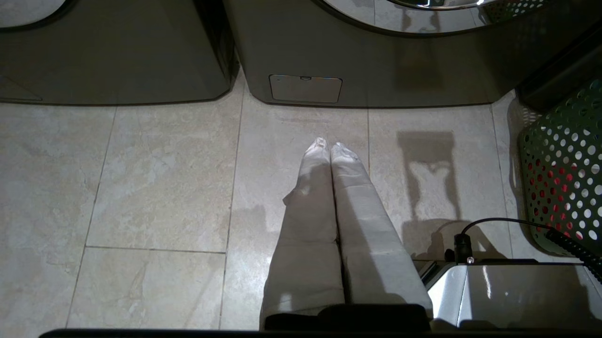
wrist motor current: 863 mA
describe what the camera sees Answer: Two pale, padded-looking gripper fingers point forward over a tiled floor, with two dark front-loading machines ahead and a green perforated basket to the right.
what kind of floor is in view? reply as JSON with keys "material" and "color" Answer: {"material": "tile", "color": "beige"}
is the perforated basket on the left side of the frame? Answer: No, the perforated basket is on the right side.
Of the point at 78,115 and the basket at 564,159, is the latter farther from the camera? Answer: no
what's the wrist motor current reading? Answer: 863 mA
